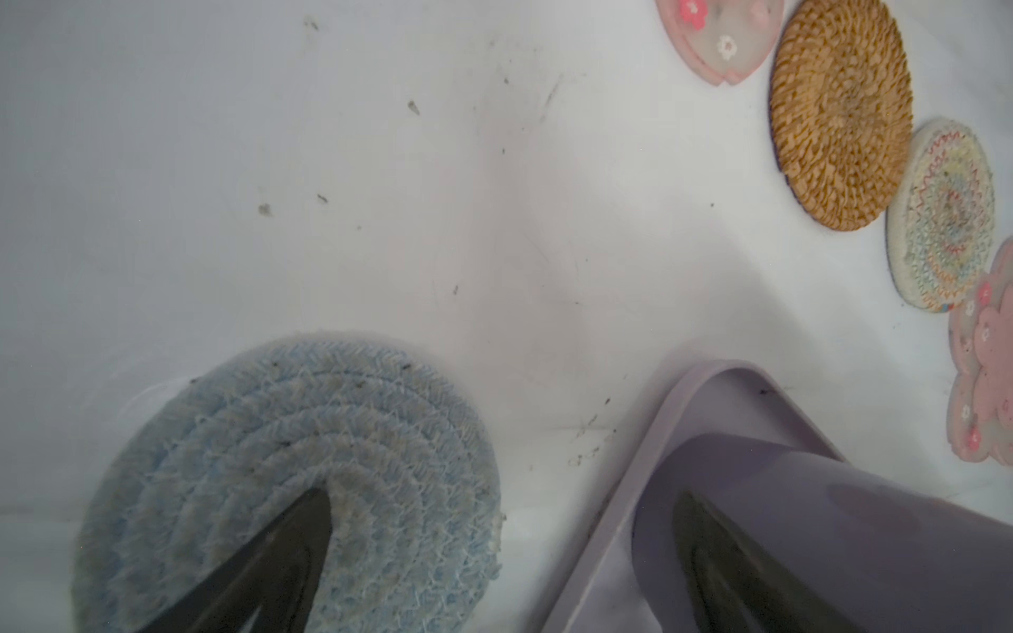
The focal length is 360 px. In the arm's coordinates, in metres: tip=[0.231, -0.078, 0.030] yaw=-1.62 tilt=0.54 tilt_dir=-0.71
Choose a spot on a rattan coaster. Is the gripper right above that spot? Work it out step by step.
Rattan coaster: at (842, 80)
Spot straight below the gripper: (472, 468)
Error right in the image ≈ 0.185 m
Error up in the image ≈ 0.149 m
Image right, in the arm's axes = (cos(yaw), sin(yaw)) = (cos(-1.62), sin(-1.62)) = (-0.049, -0.999)
Image up, in the arm's axes = (-sin(yaw), cos(yaw)) = (0.999, -0.049)
Move = error right × image right + error up × image up = 0.185 × (-0.049, -0.999) + 0.149 × (0.999, -0.049) = (0.140, -0.192) m
Target = tip + move = (0.231, -0.078) + (0.140, -0.192) = (0.371, -0.270) m
Length of the move = √(0.140² + (-0.192)²) = 0.238 m
Lined up (within 0.02 m)? 0.238 ≥ 0.02, so no
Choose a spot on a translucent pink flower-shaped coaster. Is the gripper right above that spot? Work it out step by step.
Translucent pink flower-shaped coaster: at (723, 34)
Spot straight below the gripper: (472, 468)
Error right in the image ≈ 0.107 m
Error up in the image ≈ 0.152 m
Image right, in the arm's axes = (cos(yaw), sin(yaw)) = (cos(-1.62), sin(-1.62)) = (-0.049, -0.999)
Image up, in the arm's axes = (-sin(yaw), cos(yaw)) = (0.999, -0.049)
Move = error right × image right + error up × image up = 0.107 × (-0.049, -0.999) + 0.152 × (0.999, -0.049) = (0.147, -0.114) m
Target = tip + move = (0.231, -0.078) + (0.147, -0.114) = (0.378, -0.192) m
Length of the move = √(0.147² + (-0.114)²) = 0.186 m
Lined up (within 0.02 m)? 0.186 ≥ 0.02, so no
